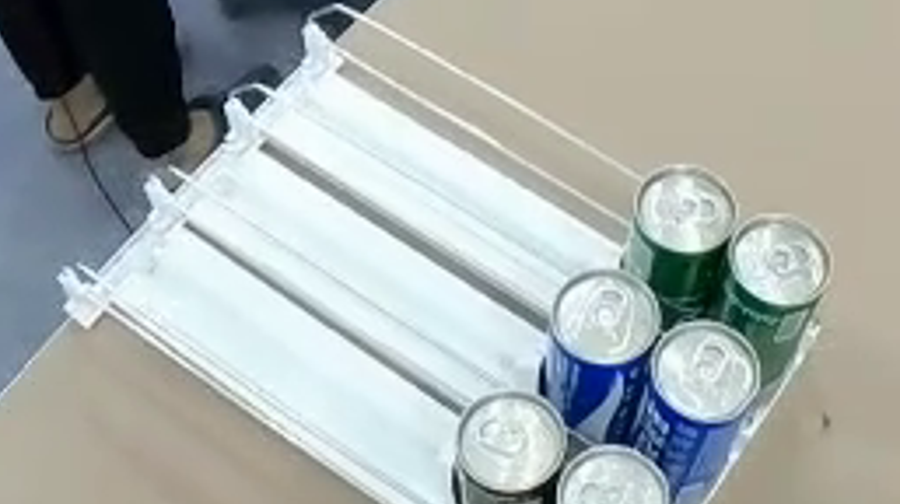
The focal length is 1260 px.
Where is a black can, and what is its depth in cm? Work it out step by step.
Pixel: (509, 453)
Edges: (457, 466), (554, 480)
Size in the image = √((554 - 457)² + (480 - 466)²) = 98 px
True size ≈ 4.5 cm
Depth = focal length · true size / size in the image = 1260 · 4.5 / 98 = 57.9 cm
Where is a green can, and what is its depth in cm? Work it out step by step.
Pixel: (681, 211)
Edges: (631, 236), (727, 256)
Size in the image = √((727 - 631)² + (256 - 236)²) = 98 px
True size ≈ 4.8 cm
Depth = focal length · true size / size in the image = 1260 · 4.8 / 98 = 61.7 cm
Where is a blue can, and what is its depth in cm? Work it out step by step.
Pixel: (604, 323)
Edges: (548, 344), (647, 366)
Size in the image = √((647 - 548)² + (366 - 344)²) = 101 px
True size ≈ 4.7 cm
Depth = focal length · true size / size in the image = 1260 · 4.7 / 101 = 58.6 cm
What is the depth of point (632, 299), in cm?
59.5
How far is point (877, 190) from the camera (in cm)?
80.3
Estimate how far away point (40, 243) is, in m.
1.746
